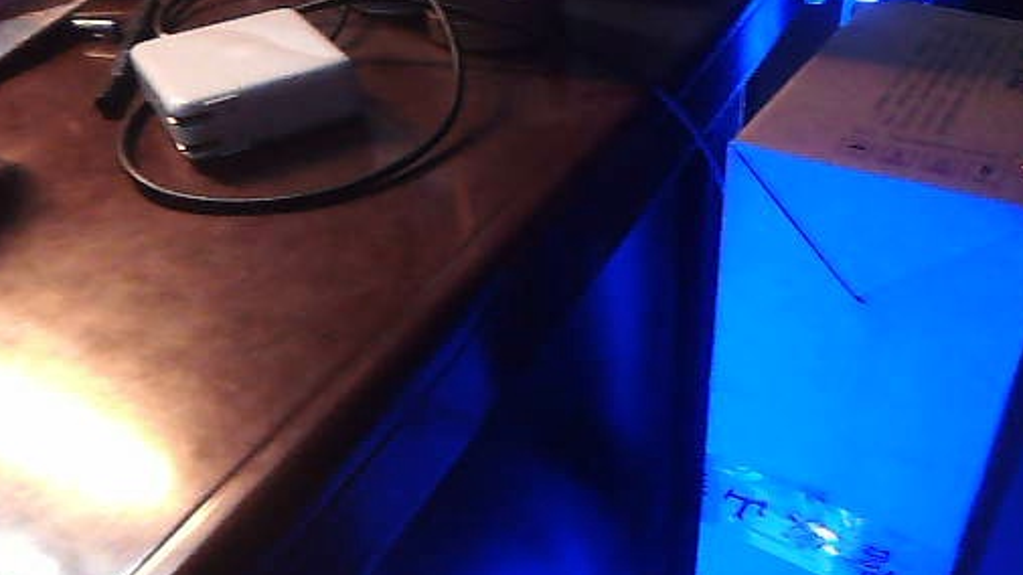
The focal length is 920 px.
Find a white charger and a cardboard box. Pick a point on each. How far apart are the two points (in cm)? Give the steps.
White charger: at (246, 77), depth ≈ 39.2 cm
Cardboard box: at (872, 416), depth ≈ 36.6 cm
Gap across the image ≈ 29.4 cm
Depth gap = 39.2 - 36.6 = 2.6 cm
Straight-line distance = sqrt(gap across the image^2 + depth gap^2) = sqrt(29.4^2 + 2.6^2) = 29.5 cm
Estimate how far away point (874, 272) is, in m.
0.332
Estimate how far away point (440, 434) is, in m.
0.309
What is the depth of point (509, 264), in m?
0.335
